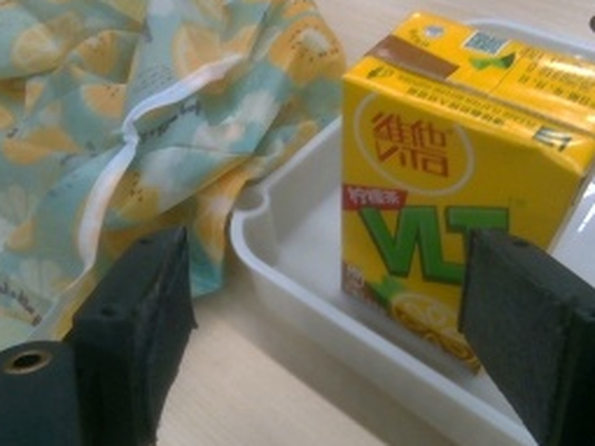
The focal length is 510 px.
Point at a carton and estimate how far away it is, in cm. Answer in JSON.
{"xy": [484, 115], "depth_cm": 12.0}
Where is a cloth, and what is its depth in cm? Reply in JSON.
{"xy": [82, 117], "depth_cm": 23.1}
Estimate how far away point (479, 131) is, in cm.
11.9
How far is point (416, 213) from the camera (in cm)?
15.2
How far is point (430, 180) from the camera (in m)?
0.140
